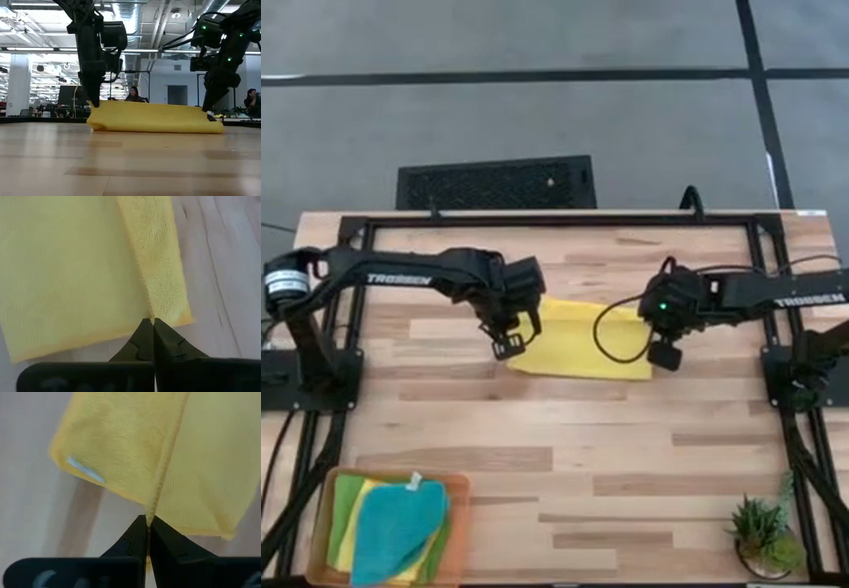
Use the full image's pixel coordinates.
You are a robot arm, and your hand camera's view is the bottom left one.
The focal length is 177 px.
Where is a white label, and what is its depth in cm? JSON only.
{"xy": [84, 470], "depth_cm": 15.1}
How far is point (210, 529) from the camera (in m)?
0.162
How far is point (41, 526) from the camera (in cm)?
16.6
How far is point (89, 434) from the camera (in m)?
0.145
